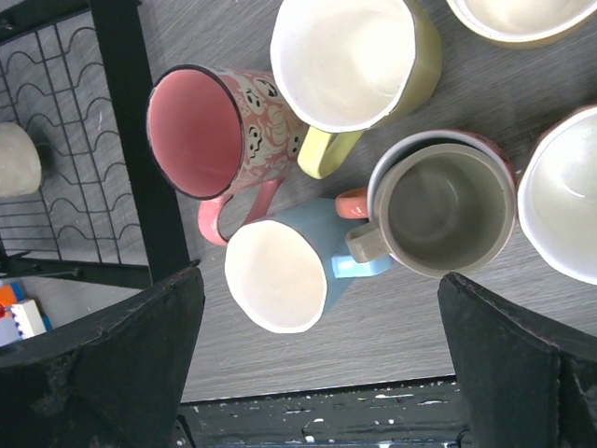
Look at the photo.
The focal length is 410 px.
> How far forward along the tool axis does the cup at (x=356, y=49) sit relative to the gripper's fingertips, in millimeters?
181 mm
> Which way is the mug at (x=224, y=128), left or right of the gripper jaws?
Left
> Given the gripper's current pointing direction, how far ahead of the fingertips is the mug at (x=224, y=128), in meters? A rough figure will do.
0.16 m
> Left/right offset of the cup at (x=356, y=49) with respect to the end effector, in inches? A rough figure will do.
Right by 1 in
